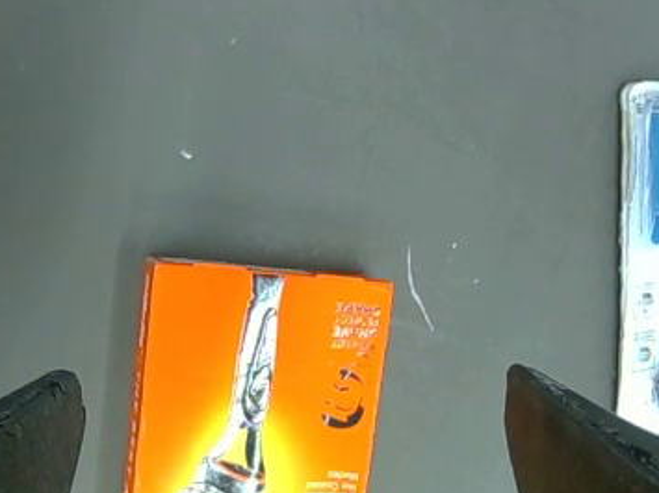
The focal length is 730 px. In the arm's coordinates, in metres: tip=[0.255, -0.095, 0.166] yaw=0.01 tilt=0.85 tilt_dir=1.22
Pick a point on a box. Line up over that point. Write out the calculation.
Box: pixel (258, 358)
Going straight down, the gripper lands at: (164, 316)
Offset right in the picture ≈ 0.037 m
Offset up in the picture ≈ -0.018 m
Picture right, in the arm's axes = (cos(yaw), sin(yaw)) = (cos(0.01), sin(0.01)) = (1.000, 0.010)
Picture up, in the arm's axes = (-sin(yaw), cos(yaw)) = (-0.010, 1.000)
Move = offset right × picture right + offset up × picture up = 0.037 × (1.000, 0.010) + (-0.018) × (-0.010, 1.000) = (0.037, -0.018) m
Goal = tip + move = (0.255, -0.095) + (0.037, -0.018) = (0.292, -0.113) m
Distance to move = √(0.037² + (-0.018)²) = 0.041 m
Lined up before moving (within 0.02 m)? 0.041 ≥ 0.02, so no
